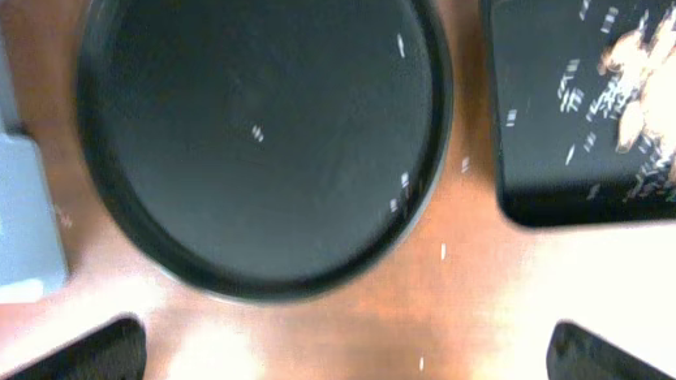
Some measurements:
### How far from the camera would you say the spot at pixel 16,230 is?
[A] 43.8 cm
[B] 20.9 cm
A

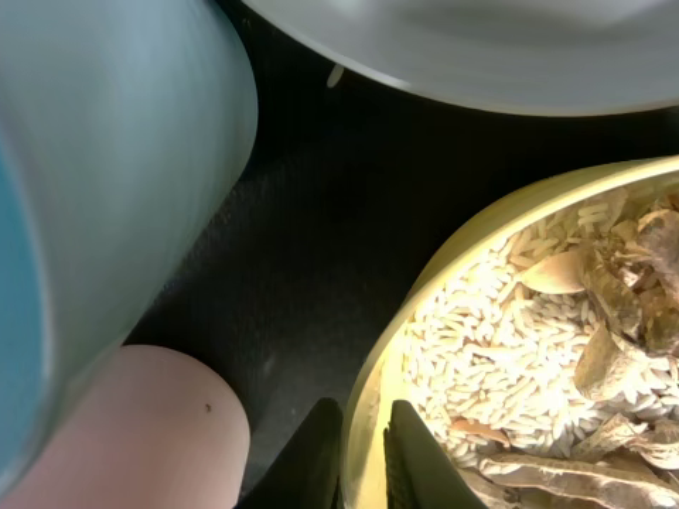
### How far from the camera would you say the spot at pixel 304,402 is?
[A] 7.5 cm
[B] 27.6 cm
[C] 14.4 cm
C

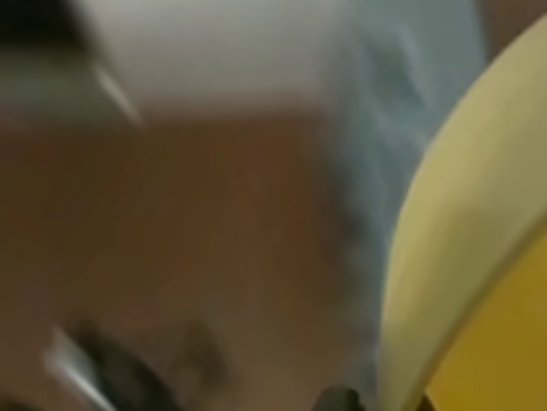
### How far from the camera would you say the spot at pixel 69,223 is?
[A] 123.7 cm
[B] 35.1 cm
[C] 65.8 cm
A

